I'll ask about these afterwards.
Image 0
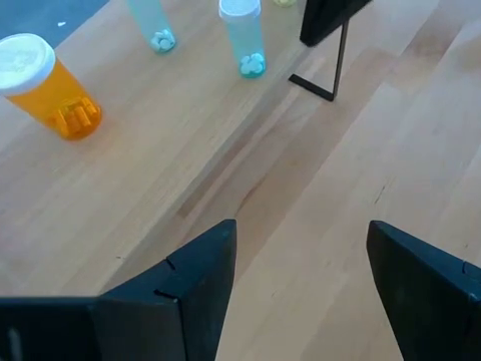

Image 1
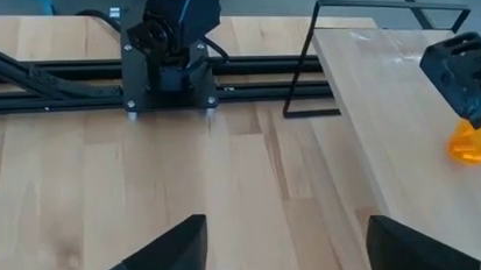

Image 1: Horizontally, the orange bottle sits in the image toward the right.
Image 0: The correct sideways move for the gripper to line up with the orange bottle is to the left.
